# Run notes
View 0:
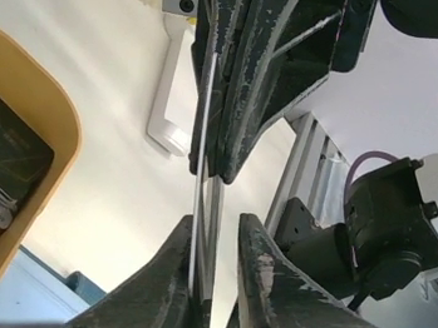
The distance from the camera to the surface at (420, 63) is 0.687 m.
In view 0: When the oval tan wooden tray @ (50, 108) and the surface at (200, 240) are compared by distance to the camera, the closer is the surface at (200, 240).
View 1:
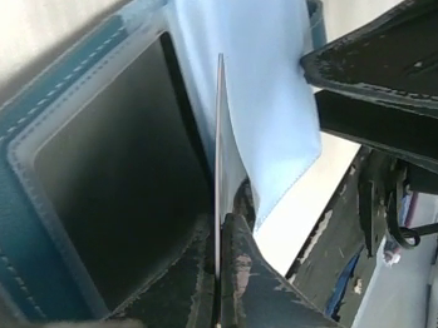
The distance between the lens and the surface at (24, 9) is 0.103 m.
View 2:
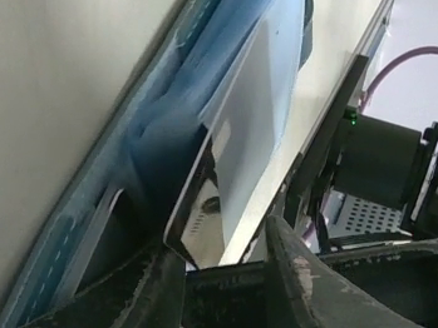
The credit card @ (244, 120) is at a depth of 0.141 m.
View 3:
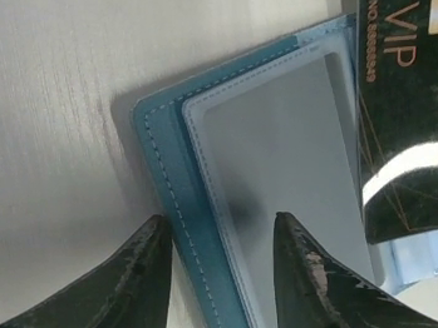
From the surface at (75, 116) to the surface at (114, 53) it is 0.019 m.
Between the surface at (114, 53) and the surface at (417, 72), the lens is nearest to the surface at (114, 53).
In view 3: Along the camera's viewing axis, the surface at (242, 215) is 0.157 m out.
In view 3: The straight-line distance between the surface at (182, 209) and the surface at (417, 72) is 0.084 m.
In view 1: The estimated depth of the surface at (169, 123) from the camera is 0.139 m.
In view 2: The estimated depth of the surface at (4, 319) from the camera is 0.089 m.
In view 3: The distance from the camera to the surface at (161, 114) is 0.142 m.
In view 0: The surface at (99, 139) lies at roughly 0.387 m from the camera.
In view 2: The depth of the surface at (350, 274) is 0.140 m.
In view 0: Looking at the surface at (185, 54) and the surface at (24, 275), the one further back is the surface at (185, 54).
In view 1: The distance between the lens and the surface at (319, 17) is 0.208 m.
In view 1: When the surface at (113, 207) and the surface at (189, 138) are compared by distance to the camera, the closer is the surface at (113, 207).
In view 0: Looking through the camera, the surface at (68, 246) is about 0.322 m away.
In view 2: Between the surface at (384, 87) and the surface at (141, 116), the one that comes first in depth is the surface at (141, 116).
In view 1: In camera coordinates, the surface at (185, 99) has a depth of 0.144 m.
